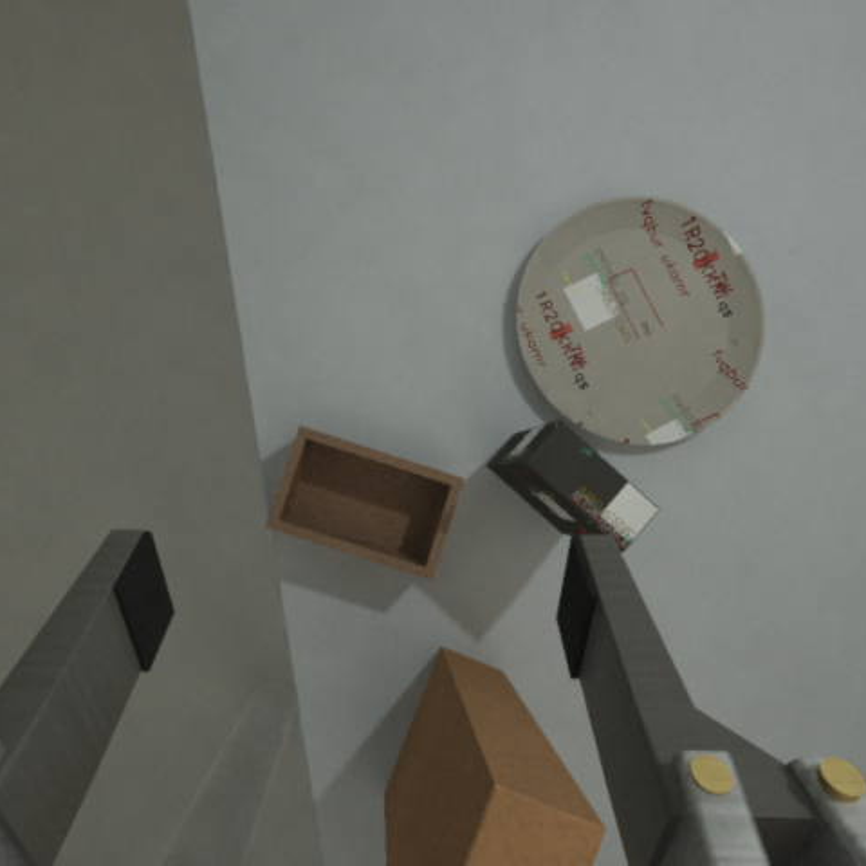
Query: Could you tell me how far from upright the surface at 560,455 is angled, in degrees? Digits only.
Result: 90
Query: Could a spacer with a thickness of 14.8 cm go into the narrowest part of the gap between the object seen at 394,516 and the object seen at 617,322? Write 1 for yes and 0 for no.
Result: 0
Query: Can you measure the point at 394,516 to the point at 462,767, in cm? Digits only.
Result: 14.4
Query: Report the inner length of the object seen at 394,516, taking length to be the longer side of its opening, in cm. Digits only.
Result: 7.8
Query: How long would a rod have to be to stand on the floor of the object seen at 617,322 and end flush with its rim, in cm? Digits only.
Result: 0.9
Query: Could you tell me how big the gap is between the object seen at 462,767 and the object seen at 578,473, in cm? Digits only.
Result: 8.4
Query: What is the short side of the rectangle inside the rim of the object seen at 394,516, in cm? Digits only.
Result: 4.4
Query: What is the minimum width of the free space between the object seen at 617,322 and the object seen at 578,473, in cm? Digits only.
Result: 2.5
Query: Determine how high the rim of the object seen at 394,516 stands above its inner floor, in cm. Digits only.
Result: 3.3
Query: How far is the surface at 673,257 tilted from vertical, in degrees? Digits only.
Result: 90
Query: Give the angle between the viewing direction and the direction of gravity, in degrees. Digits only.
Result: 7
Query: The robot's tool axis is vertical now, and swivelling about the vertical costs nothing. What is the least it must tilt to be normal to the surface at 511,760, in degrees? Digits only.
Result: 90
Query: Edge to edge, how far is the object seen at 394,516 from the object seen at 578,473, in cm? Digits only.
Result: 1.9
